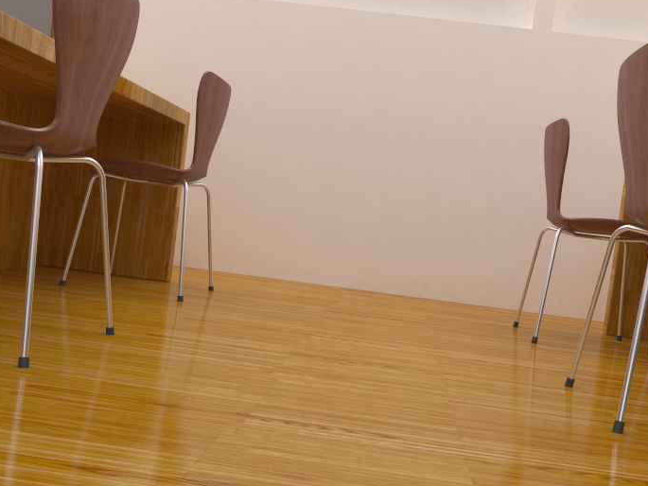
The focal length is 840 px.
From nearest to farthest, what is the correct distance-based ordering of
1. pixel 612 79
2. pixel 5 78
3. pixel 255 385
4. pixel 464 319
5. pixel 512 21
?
pixel 255 385
pixel 5 78
pixel 464 319
pixel 612 79
pixel 512 21

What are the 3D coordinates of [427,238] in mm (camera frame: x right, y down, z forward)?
(451, -18, 3656)

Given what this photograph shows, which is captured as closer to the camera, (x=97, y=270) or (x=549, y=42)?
(x=97, y=270)

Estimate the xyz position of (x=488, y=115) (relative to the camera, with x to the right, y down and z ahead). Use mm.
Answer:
(712, -550, 3622)

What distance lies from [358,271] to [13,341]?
7.37ft

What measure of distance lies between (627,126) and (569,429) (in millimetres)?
624

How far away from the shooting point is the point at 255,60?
371 cm

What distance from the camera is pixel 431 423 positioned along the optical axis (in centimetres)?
131

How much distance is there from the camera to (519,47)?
360cm

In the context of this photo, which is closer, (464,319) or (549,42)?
(464,319)

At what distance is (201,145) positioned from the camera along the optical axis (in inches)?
102

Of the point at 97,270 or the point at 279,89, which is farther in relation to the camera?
the point at 279,89

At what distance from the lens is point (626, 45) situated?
11.7 feet

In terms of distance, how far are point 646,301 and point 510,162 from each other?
7.37 feet

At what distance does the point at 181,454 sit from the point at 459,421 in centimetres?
53

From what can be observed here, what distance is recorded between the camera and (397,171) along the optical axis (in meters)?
3.66

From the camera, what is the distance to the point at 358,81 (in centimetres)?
367

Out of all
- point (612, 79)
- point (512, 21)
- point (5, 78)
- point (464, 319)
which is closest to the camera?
point (5, 78)

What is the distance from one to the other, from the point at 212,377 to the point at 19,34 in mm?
788

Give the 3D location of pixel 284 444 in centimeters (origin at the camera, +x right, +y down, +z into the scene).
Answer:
(-5, 26, 109)

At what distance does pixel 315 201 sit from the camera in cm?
370

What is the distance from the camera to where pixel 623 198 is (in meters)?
3.03

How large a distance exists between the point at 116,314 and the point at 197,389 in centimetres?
77
